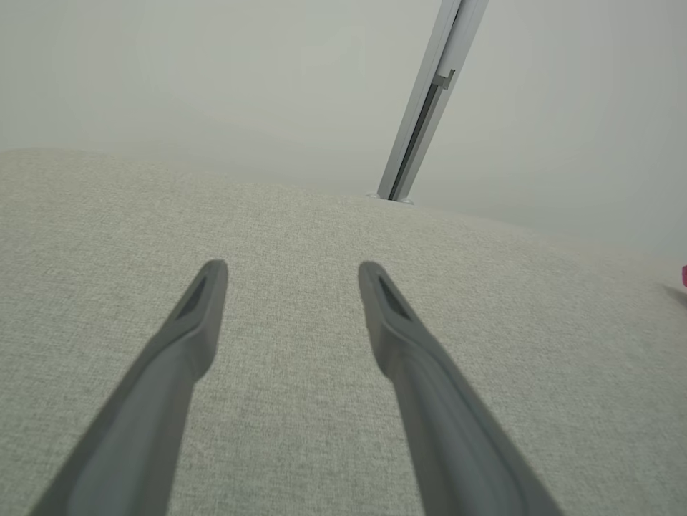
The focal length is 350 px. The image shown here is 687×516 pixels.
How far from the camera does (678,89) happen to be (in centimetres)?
68.6

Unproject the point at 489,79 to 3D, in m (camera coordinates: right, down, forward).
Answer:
(0.266, -0.328, 0.655)

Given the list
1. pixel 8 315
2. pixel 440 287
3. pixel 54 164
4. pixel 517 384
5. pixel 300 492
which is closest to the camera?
pixel 300 492

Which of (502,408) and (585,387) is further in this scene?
(585,387)

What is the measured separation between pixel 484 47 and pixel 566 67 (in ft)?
0.523

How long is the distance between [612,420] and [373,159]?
58.2 centimetres

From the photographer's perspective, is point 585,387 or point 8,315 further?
point 585,387

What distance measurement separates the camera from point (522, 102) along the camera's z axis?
68.4cm

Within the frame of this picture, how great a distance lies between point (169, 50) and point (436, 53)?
18.46 inches

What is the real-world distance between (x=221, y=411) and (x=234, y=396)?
0.010 metres

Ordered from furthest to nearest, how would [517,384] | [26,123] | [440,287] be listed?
[26,123] → [440,287] → [517,384]

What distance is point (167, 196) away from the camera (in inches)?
13.21

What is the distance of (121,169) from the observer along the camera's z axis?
37.7 centimetres

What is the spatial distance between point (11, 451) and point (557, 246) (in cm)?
51.6

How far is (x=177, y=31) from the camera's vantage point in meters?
0.550

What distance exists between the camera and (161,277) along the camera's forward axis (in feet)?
0.783

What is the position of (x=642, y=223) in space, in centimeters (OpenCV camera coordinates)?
(68.5, -7.9, 85.5)

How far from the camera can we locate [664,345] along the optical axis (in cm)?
32.2

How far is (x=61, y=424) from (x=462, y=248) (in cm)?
35.7

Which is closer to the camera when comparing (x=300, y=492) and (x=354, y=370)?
(x=300, y=492)

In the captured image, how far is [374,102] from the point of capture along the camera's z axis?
0.654 meters

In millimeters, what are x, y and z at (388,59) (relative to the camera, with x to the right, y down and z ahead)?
(80, -351, 614)

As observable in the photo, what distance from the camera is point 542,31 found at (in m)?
0.614
